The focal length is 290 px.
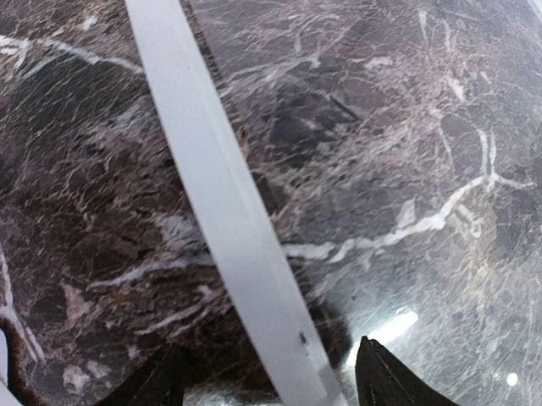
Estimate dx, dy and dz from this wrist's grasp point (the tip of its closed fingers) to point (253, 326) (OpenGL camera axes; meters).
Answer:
(-0.006, 0.009, -0.007)

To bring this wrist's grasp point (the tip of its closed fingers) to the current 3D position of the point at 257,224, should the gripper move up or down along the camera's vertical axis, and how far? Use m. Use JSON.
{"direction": "up", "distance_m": 0.047}

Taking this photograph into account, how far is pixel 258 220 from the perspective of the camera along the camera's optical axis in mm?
102

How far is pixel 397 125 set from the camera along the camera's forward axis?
111 millimetres

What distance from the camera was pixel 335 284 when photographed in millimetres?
103

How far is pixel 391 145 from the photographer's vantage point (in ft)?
0.360

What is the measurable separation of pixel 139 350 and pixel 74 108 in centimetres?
10.1

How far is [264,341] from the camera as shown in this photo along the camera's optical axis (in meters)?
0.099

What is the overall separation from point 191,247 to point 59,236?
0.181ft

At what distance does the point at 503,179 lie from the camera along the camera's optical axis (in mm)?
116

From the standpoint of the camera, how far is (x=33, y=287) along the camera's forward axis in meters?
0.091

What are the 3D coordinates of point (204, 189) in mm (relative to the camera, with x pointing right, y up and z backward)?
(-21, 5, -102)

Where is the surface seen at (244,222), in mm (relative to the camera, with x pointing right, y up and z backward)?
(-7, -7, -102)

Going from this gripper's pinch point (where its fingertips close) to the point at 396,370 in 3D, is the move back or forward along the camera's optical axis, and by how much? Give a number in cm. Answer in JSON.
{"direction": "back", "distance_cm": 2.6}

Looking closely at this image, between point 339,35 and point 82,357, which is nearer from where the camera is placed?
point 82,357

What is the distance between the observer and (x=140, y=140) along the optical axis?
100mm

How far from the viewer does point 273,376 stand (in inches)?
3.86

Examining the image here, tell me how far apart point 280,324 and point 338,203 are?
49 millimetres

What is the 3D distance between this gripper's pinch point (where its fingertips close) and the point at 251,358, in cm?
1.0

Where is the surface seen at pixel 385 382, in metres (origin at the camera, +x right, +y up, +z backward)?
(0.033, -0.049, -0.064)

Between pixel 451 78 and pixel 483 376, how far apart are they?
161 mm

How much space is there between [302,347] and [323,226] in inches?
1.84

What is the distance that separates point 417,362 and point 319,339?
5.1 cm
